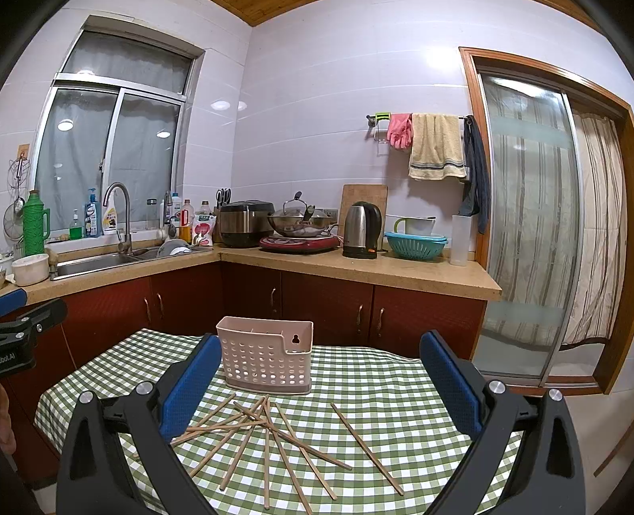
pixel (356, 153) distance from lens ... 131 centimetres
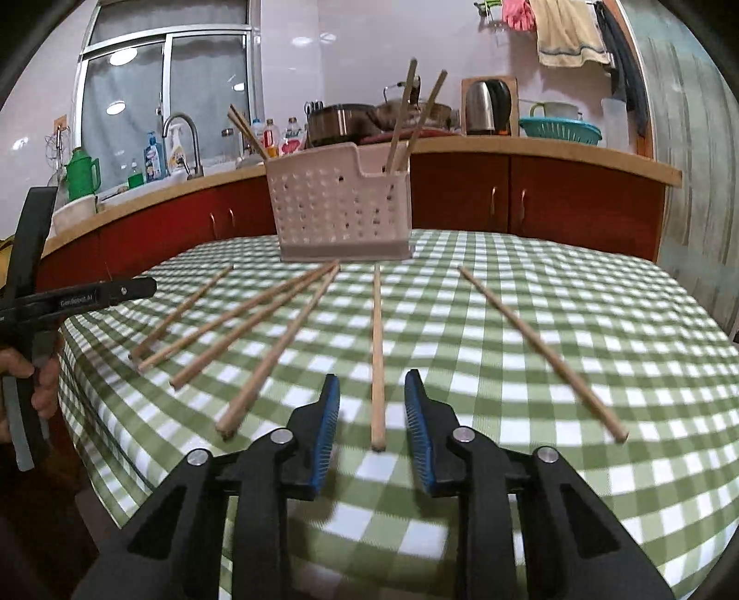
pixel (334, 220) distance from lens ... 33 centimetres
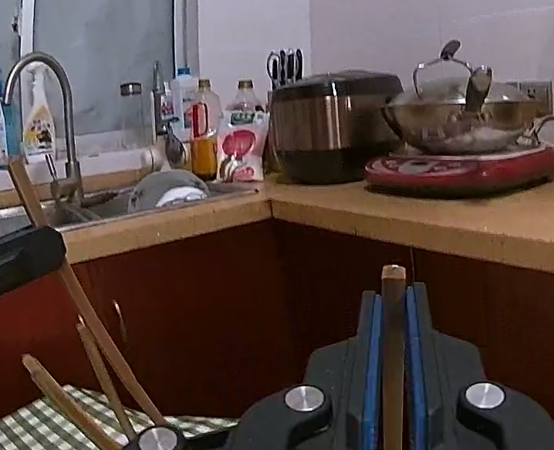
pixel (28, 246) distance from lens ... 17 centimetres
